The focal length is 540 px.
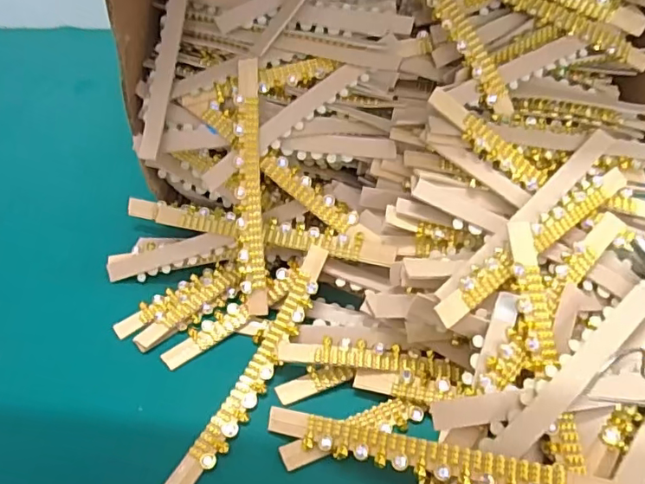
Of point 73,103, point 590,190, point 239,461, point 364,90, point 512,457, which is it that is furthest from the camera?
point 73,103

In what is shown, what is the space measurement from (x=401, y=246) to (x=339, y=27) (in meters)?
0.198

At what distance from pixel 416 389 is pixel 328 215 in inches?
5.67

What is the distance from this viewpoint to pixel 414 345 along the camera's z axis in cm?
38.9

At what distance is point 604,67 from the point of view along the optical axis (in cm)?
50.0

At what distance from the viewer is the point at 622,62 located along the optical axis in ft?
1.554

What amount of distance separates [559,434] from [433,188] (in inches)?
7.05

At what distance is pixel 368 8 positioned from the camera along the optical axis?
47.3 centimetres

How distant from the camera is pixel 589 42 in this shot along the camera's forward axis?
46.6 centimetres

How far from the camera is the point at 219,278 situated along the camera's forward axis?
1.473 ft

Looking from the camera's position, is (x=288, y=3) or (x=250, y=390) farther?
(x=288, y=3)

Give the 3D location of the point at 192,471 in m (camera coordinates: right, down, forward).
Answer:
(-0.083, 0.145, 0.340)

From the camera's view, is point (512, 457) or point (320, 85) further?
point (320, 85)

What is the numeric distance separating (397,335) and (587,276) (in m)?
0.135

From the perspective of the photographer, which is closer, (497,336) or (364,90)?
(497,336)

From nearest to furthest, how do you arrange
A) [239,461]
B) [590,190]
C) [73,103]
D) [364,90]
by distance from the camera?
[239,461]
[590,190]
[364,90]
[73,103]

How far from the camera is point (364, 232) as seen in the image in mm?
419

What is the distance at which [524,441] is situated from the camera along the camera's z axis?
319 mm

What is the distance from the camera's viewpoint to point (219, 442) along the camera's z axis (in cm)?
35.3

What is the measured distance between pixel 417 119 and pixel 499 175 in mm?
75

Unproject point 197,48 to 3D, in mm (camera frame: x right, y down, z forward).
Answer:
(-107, -165, 455)

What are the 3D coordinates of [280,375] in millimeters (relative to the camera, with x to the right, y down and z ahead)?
(-31, 96, 391)

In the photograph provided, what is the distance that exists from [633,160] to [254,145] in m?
0.295
